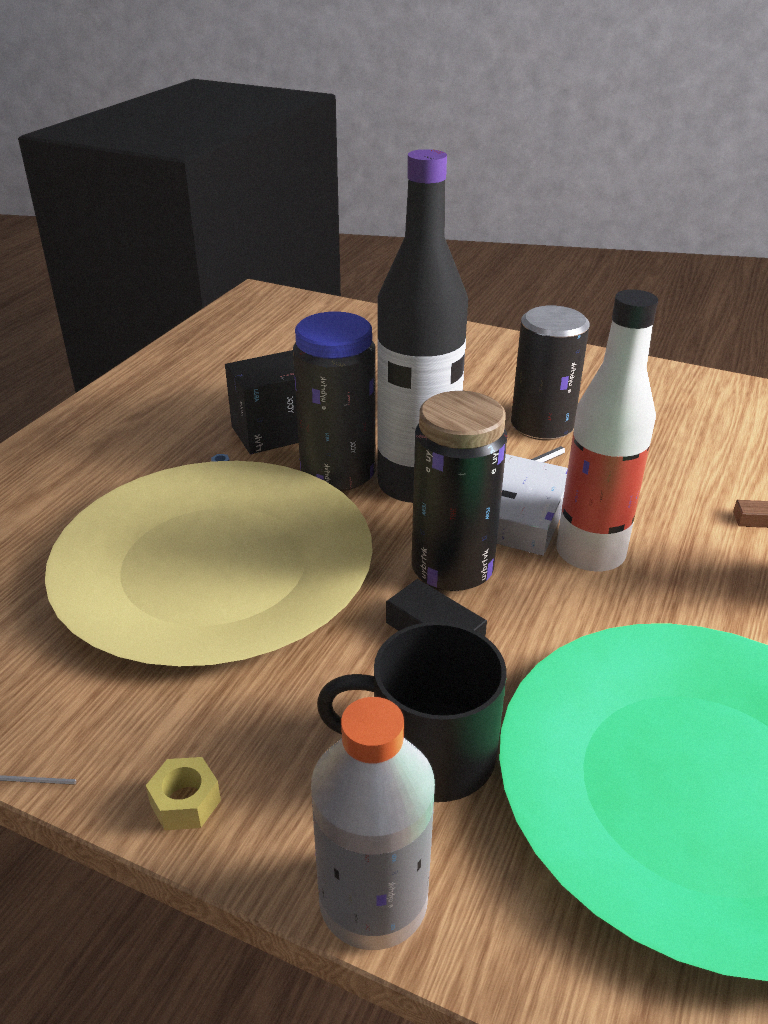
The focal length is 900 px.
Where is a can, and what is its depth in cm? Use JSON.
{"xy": [549, 371], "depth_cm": 87.4}
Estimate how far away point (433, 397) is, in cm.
68.5
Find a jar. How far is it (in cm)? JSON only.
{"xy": [336, 398], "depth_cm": 78.5}
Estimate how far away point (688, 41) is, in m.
3.180
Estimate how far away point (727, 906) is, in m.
0.513
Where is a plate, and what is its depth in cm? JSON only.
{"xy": [208, 563], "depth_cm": 75.9}
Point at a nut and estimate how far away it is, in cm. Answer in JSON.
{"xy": [187, 807], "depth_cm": 54.8}
